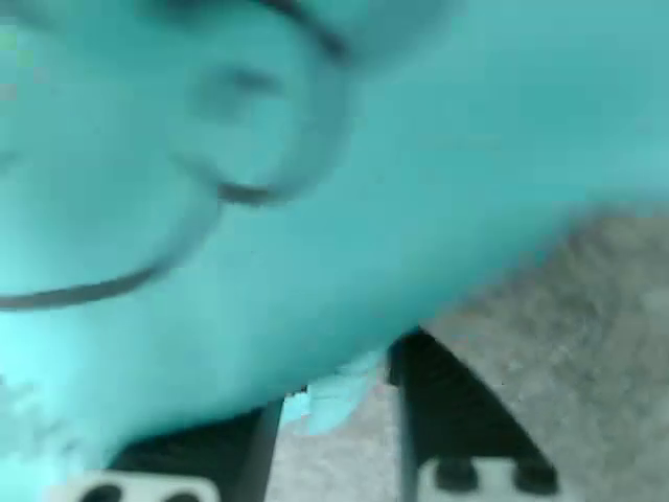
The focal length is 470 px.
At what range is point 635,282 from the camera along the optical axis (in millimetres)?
127

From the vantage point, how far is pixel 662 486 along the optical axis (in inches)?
6.57

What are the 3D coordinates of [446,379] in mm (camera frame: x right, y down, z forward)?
(25, 28, 106)

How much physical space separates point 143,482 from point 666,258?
0.436ft

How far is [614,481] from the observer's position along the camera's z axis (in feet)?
0.538

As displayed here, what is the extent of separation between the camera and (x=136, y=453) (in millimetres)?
85

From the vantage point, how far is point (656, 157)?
0.367 ft

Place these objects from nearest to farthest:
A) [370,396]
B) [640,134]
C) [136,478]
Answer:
[136,478] < [640,134] < [370,396]

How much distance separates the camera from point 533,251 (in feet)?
0.401

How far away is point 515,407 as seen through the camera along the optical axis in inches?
5.72

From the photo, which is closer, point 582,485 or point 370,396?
point 370,396

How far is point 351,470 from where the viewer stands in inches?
6.04

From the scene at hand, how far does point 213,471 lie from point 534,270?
0.300 feet

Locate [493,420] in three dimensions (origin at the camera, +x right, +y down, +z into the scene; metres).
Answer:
(0.031, 0.033, 0.092)

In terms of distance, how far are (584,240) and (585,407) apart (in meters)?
0.060

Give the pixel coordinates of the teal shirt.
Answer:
(365, 156)

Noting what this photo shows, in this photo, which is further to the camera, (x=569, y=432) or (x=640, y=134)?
(x=569, y=432)

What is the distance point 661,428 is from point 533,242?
0.089m
